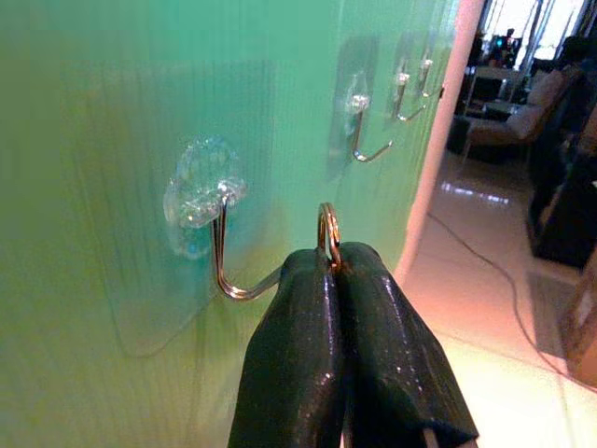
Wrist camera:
is the spot at (x=198, y=20) nearer to camera compared to the spot at (x=143, y=423)
Yes.
What's the z-distance of the spot at (x=175, y=130) from the camera? [centimetres]
~7.8 cm.
How far away does the spot at (x=315, y=288) sit from the point where this was shot? [centimetres]
~7.4 cm.
